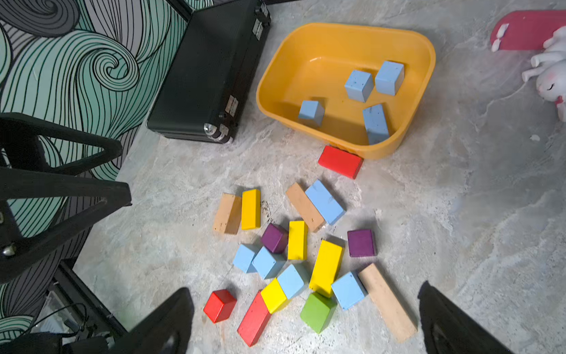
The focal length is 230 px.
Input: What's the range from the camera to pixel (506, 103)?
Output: About 26.2 centimeters.
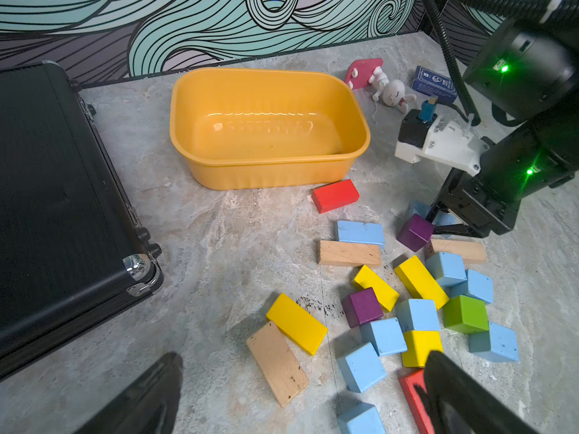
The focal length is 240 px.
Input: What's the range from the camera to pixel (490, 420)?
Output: About 5.9 centimeters.
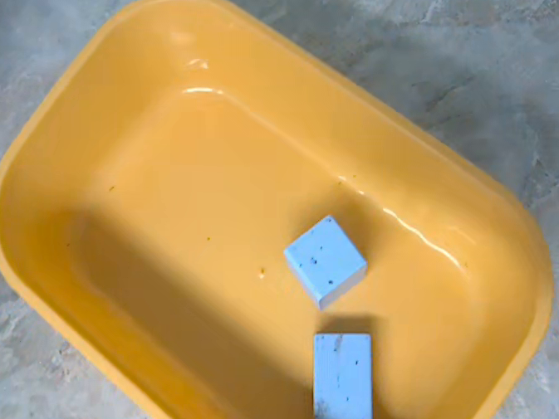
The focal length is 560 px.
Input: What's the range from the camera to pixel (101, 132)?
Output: About 32.3 centimeters.
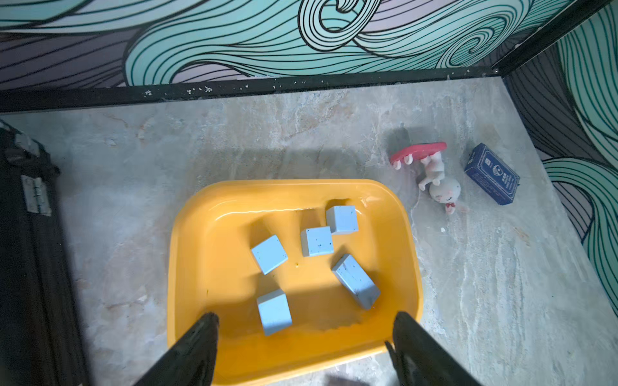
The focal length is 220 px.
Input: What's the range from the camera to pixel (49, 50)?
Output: About 23.0 centimeters.
